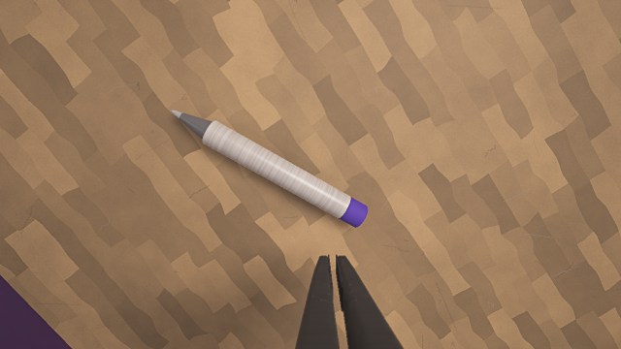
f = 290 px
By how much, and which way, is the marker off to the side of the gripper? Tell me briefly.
3.5 cm left or so.
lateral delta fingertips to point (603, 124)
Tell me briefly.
I'd say 19.2 cm right.
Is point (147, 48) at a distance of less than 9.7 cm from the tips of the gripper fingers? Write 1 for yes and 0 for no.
0
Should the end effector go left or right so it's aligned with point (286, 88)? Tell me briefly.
Hmm, left.
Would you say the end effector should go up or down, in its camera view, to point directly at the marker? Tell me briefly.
That's a move up.
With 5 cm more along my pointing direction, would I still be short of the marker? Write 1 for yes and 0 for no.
0
